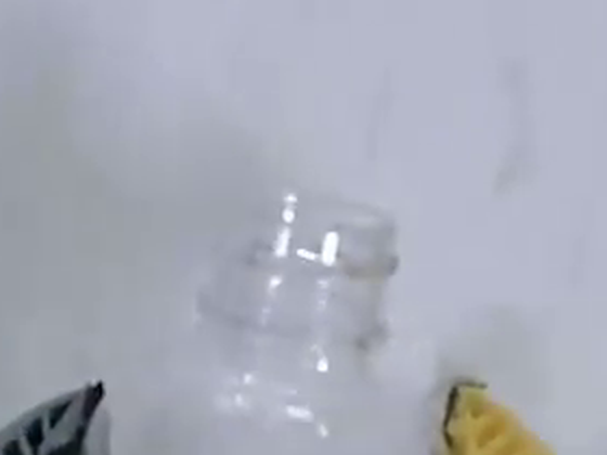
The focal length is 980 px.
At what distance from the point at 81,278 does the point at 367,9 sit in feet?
0.230

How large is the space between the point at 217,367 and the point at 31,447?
0.060 m

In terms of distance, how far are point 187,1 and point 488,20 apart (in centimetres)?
5.4

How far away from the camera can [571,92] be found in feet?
0.608

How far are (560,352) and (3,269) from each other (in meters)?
0.101

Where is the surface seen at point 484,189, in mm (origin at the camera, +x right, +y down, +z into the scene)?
(32, -7, 183)

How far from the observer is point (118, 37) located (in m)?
0.172

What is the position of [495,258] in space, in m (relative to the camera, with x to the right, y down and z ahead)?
(0.034, 0.006, 0.182)

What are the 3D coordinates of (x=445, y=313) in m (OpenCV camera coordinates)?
(0.025, 0.015, 0.180)

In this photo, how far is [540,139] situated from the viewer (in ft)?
0.606

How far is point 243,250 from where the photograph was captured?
17.3cm

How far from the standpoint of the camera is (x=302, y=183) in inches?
6.97

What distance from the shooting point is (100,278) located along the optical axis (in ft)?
0.555

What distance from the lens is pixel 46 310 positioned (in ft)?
0.548

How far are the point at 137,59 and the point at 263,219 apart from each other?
0.119 feet

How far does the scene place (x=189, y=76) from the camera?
174 millimetres

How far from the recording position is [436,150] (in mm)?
182
